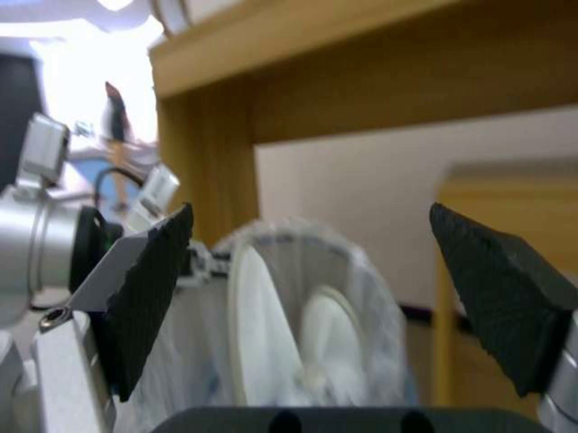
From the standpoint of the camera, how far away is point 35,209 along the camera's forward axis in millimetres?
264

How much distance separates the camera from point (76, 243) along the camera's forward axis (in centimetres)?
27.1

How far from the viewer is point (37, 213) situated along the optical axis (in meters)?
0.264

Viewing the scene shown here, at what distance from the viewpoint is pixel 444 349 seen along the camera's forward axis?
0.465 m

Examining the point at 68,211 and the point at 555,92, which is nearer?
the point at 68,211

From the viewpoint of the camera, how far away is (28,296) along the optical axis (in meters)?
0.259

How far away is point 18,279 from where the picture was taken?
9.91 inches

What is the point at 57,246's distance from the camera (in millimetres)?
264

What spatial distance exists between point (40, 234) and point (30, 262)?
19 millimetres

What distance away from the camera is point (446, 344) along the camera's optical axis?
0.465m

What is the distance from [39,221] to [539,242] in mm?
543

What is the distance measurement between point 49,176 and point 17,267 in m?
0.065

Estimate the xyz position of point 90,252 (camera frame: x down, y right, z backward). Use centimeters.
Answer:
(2.7, -18.7, -27.8)

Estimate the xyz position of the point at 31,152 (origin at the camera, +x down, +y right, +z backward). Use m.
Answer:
(-0.042, -0.232, -0.266)

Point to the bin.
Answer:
(313, 289)
